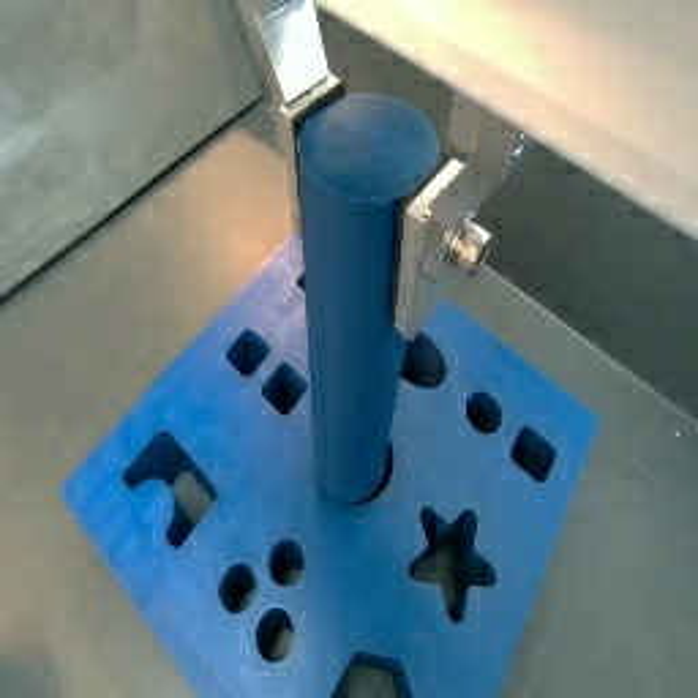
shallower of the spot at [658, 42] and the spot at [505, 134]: The spot at [658, 42]
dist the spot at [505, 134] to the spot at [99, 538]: 237 millimeters
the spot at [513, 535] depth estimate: 229 millimeters
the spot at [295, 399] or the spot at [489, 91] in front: The spot at [489, 91]
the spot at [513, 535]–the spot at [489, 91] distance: 199 millimeters
